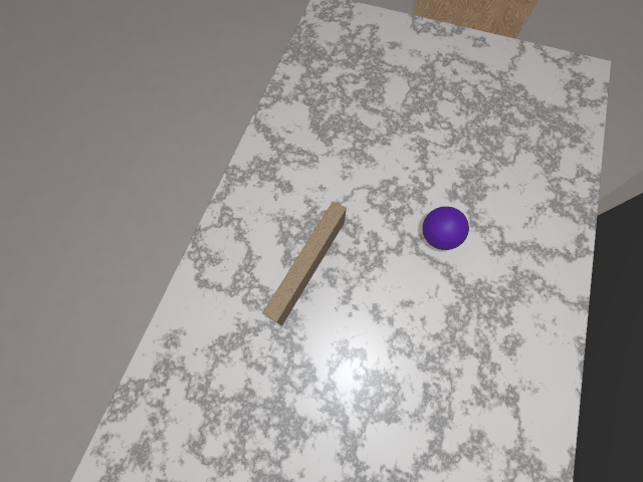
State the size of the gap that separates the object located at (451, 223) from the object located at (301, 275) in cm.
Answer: 10
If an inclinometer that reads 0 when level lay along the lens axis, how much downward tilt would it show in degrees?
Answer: 71
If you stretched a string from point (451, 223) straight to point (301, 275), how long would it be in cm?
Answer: 19
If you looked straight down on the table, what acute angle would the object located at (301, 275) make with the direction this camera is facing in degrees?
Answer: 32
